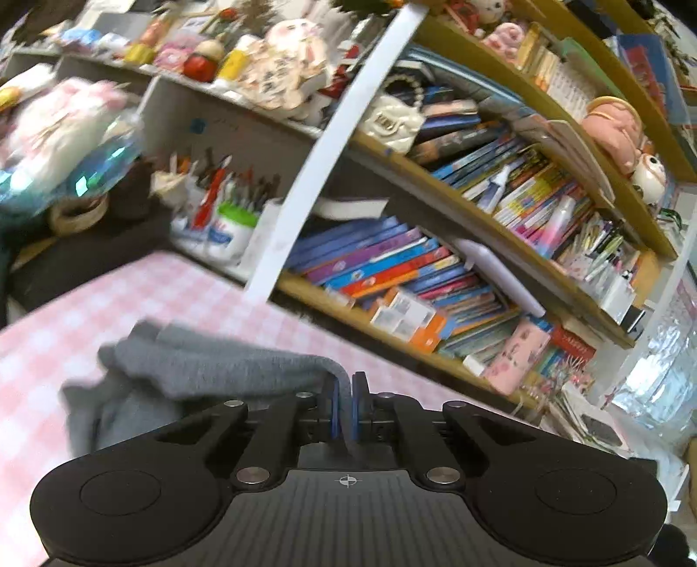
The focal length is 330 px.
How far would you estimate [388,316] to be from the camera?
0.578m

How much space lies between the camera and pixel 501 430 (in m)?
0.076

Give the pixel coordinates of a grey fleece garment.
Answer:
[209,371]

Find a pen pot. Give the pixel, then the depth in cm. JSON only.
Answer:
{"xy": [231, 227], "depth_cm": 54.5}

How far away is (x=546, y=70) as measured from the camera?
0.487 metres

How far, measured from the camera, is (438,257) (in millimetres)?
609

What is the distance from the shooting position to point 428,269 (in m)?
0.615

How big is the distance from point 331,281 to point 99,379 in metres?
0.449

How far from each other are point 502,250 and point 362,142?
37.4 centimetres

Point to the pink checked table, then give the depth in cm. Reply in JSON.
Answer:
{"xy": [131, 296], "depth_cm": 33.5}

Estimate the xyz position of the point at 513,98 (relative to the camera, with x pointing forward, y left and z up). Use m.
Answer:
(0.441, -0.291, 0.358)

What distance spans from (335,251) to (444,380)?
13.64 inches

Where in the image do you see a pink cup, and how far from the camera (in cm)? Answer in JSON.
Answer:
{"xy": [513, 353], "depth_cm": 60.1}

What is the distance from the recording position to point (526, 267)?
0.652 m

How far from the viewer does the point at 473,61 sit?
44.5cm

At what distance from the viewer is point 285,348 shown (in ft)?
1.435

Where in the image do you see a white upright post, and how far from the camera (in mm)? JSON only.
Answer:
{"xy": [331, 144], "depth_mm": 453}

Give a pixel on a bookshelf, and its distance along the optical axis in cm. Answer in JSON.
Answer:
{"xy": [436, 279], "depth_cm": 62.1}

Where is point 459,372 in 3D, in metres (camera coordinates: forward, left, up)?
(0.612, -0.219, -0.141)

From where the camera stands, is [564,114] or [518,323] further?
[518,323]

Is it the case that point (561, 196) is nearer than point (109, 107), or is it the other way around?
point (109, 107)

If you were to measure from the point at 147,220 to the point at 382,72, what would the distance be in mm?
430
